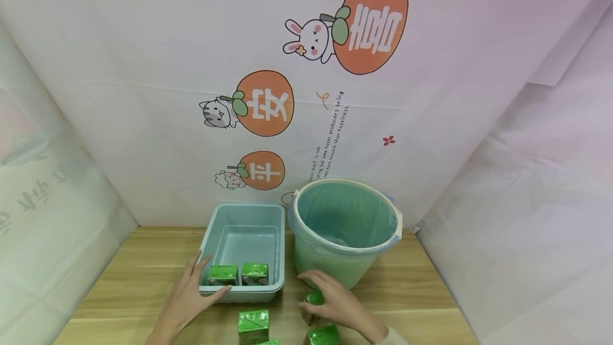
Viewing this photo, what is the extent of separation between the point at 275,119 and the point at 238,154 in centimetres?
15.0

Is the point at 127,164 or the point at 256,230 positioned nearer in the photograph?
the point at 127,164

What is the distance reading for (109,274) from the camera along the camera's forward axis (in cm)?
62.8

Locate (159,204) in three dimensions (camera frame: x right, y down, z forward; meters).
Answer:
(-0.442, 0.112, 0.713)

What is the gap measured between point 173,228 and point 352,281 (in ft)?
2.019

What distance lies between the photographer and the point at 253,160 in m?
0.596

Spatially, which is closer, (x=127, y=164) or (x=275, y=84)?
(x=275, y=84)

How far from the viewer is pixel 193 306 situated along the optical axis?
44.4cm

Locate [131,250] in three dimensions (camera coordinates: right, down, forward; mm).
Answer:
(-513, 266, 693)

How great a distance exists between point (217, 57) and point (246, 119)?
13.9 cm

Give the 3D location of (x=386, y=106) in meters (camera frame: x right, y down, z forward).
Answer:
(0.196, -0.166, 0.518)

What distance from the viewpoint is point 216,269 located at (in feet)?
1.857

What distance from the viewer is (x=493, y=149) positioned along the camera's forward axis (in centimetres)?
59.3

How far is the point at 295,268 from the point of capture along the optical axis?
692mm

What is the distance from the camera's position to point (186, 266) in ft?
1.717

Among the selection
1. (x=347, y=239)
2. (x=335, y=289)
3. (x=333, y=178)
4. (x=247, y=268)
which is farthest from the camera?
(x=347, y=239)

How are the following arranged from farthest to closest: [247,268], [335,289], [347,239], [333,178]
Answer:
[347,239]
[333,178]
[247,268]
[335,289]

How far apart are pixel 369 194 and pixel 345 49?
1.357ft

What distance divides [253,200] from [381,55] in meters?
0.533

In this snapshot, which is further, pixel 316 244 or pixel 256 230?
pixel 256 230

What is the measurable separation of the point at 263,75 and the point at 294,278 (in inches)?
23.85

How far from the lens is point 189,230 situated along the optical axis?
0.779m

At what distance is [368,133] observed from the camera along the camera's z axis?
563 millimetres
